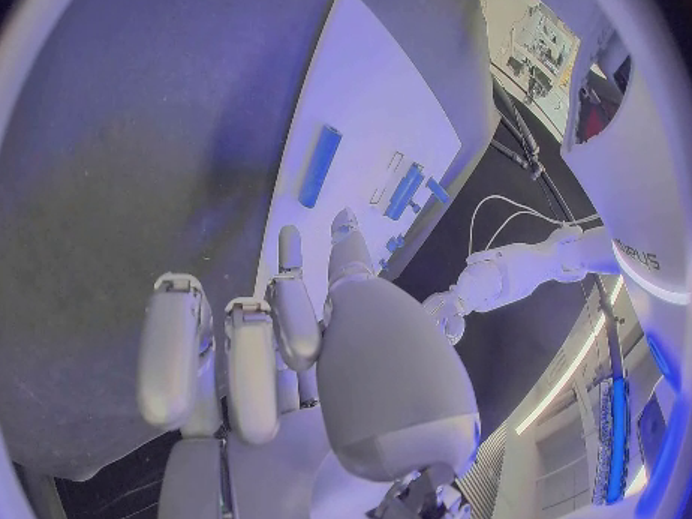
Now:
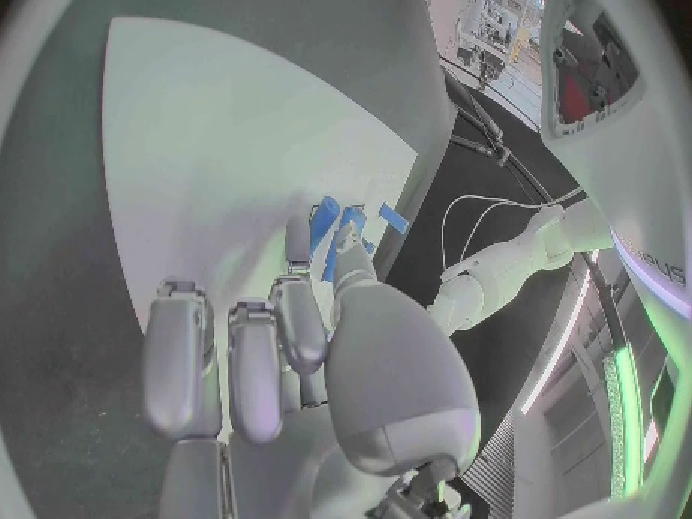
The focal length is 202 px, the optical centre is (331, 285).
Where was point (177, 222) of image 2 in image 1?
[330, 122]
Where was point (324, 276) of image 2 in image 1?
[387, 210]
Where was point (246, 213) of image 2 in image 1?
[361, 138]
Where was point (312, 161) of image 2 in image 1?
[400, 120]
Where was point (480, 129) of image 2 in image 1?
[518, 140]
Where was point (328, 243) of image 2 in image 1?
[396, 185]
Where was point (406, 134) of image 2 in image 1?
[456, 123]
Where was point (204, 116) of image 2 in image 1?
[364, 67]
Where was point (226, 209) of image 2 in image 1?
[354, 129]
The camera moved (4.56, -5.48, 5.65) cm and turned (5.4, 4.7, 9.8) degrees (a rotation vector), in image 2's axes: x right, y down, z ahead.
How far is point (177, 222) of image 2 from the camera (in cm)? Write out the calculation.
Same point in image 1: (330, 122)
Lens distortion: too large to triangulate
Depth ≈ 7.6 cm
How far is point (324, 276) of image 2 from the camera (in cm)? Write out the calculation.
Same point in image 1: (387, 210)
Lens distortion: too large to triangulate
Depth ≈ 19.9 cm
